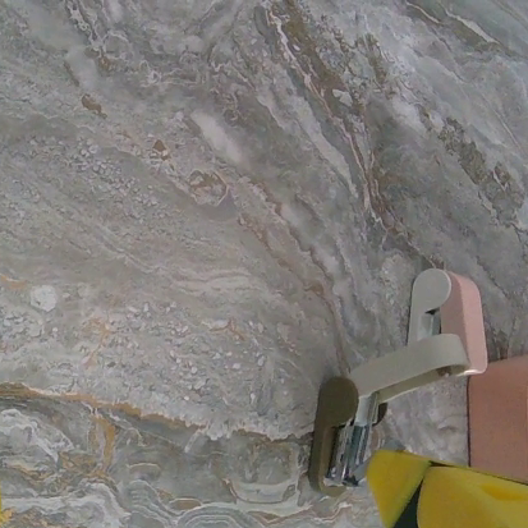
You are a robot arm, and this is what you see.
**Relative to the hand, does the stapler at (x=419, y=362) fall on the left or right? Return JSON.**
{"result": "right"}

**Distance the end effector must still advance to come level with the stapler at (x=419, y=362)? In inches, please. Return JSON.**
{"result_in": 5.3}

